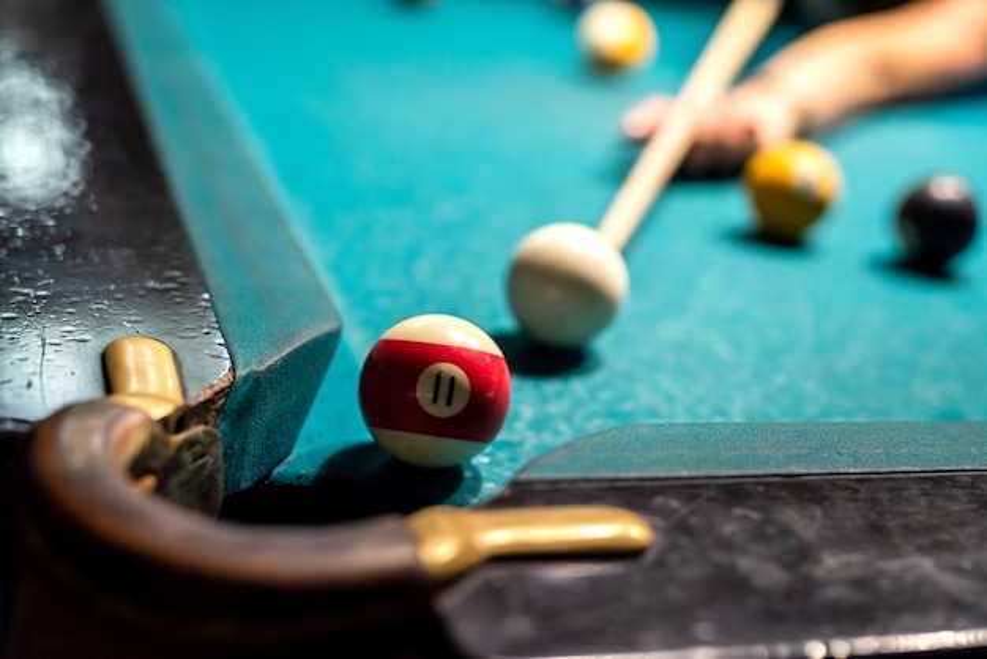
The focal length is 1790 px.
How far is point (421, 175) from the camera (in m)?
1.086
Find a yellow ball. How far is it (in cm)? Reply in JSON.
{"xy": [790, 188], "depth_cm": 104.5}
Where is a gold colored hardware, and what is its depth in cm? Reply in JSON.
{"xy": [522, 535], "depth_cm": 58.7}
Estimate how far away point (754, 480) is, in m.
0.641
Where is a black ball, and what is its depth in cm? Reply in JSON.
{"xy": [937, 219], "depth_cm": 102.1}
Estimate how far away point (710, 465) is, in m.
0.645
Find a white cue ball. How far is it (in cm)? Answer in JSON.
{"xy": [566, 284], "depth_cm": 83.4}
